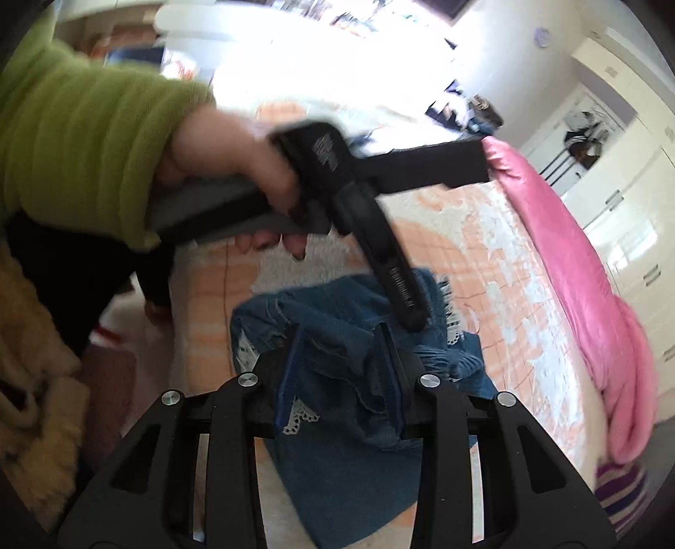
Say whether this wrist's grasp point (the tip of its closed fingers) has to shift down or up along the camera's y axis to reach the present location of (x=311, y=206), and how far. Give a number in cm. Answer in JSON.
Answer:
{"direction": "up", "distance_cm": 7.2}

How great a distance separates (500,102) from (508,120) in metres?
0.375

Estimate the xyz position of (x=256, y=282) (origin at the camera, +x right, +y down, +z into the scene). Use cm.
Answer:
(-6.7, 1.1, 20.7)

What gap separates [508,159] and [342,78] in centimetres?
98.8

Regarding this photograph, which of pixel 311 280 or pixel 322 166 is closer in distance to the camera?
pixel 322 166

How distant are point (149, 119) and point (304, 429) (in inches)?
8.05

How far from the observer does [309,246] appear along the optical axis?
9.63 inches

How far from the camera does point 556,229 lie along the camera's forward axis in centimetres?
63.2

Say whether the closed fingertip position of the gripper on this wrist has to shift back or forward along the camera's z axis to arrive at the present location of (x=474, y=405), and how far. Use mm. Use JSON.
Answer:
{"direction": "back", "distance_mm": 60}

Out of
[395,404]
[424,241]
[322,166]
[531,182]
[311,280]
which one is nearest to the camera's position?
[395,404]

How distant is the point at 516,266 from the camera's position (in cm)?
47.5

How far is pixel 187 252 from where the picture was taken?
207 mm

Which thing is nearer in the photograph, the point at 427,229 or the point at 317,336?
the point at 317,336

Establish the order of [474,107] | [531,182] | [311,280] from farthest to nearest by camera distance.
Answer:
[474,107], [531,182], [311,280]

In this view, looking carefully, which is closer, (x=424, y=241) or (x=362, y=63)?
(x=424, y=241)

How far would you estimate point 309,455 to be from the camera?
141mm

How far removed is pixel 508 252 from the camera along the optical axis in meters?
0.488

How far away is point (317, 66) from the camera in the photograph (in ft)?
3.477

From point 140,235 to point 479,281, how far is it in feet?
1.365

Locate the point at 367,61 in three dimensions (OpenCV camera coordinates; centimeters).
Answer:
(16.9, -117.6, 111.3)

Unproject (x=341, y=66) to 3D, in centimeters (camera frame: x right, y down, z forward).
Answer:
(2.0, -111.3, 110.8)

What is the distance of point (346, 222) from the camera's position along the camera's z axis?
123mm

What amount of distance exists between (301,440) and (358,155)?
6.74 inches

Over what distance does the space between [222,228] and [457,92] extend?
2.026 metres

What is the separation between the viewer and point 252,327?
0.156 m

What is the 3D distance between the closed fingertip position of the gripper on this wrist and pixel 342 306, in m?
0.064

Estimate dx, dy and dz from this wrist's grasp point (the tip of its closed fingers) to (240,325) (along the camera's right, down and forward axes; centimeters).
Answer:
(-6.5, 0.0, 3.0)
